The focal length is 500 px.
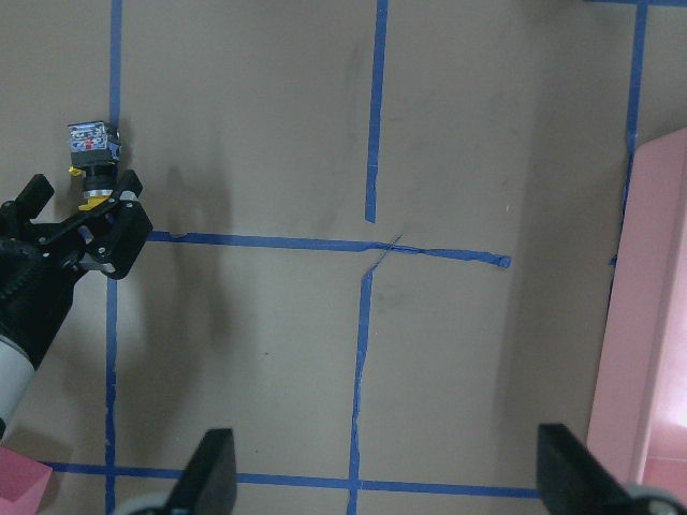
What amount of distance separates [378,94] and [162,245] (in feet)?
0.82

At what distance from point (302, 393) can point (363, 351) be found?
2.91 inches

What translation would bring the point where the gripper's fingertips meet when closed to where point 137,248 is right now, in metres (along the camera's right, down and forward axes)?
(-0.181, -0.065, 0.238)

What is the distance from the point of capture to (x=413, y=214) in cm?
47.2

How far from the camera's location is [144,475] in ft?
1.65

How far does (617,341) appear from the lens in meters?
0.45

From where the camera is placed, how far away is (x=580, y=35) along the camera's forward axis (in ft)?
1.49

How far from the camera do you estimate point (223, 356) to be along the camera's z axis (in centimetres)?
48.8

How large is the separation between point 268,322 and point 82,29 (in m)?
0.32

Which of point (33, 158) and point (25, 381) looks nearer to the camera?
point (25, 381)

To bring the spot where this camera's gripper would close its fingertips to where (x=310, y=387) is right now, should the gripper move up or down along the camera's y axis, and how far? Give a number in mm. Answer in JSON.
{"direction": "down", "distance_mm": 72}

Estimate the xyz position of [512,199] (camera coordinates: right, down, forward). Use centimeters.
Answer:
(15.4, -5.2, 47.0)

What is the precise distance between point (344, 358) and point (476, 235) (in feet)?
0.57

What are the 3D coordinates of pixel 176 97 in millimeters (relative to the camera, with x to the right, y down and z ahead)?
(-161, -146, 461)

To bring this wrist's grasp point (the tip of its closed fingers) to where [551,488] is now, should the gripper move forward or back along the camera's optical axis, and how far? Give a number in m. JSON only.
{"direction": "back", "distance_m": 0.024}

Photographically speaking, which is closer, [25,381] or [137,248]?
[25,381]

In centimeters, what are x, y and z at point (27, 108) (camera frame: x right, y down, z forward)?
(-30.1, -13.6, 46.1)

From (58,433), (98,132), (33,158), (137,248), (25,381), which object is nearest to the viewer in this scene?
(25,381)

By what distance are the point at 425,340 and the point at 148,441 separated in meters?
0.30

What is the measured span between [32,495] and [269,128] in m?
0.42

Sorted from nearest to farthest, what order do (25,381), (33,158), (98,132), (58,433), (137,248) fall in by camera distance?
(25,381) → (137,248) → (98,132) → (33,158) → (58,433)

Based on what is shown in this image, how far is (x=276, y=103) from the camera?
0.46m

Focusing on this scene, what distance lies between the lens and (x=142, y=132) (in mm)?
465

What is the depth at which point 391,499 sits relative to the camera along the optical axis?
1.646 ft

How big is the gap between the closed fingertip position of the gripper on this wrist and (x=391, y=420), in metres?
0.35

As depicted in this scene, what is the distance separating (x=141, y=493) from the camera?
1.655 ft
